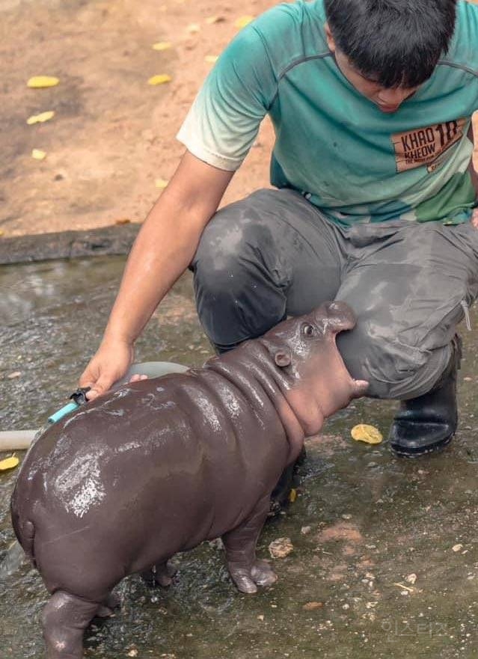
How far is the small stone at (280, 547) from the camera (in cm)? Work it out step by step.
Opposite edges: (268, 548), (293, 548)
Real size ≈ 7.6 cm
Size in the image = 293 - 268 = 25 px
Focal length ≈ 1080 px
Distance from the camera = focal length * real size / size in the image = 1080 * 7.6 / 25 = 328.3 cm
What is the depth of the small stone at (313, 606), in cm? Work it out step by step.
Opposite edges: (303, 607), (323, 603)
Real size ≈ 5.6 cm
Size in the image = sqrt((323 - 303)^2 + (607 - 603)^2) = 20 px
Distance from the camera = focal length * real size / size in the image = 1080 * 5.6 / 20 = 302.4 cm
